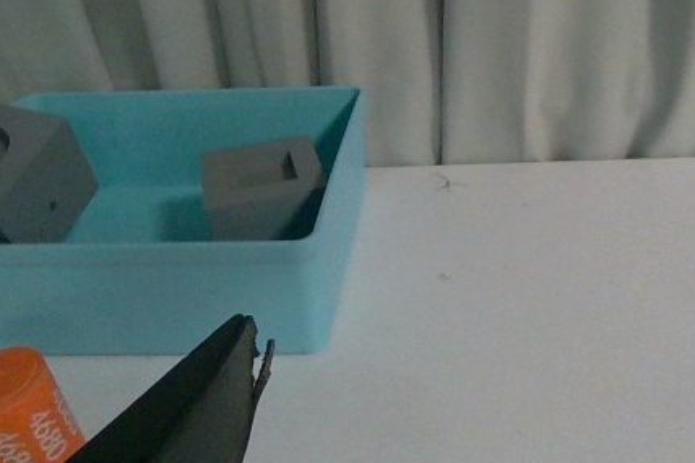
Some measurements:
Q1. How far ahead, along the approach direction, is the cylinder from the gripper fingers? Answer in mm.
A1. approximately 138 mm

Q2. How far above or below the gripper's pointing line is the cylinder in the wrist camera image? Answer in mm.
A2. down 197 mm

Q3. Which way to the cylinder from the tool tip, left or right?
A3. left

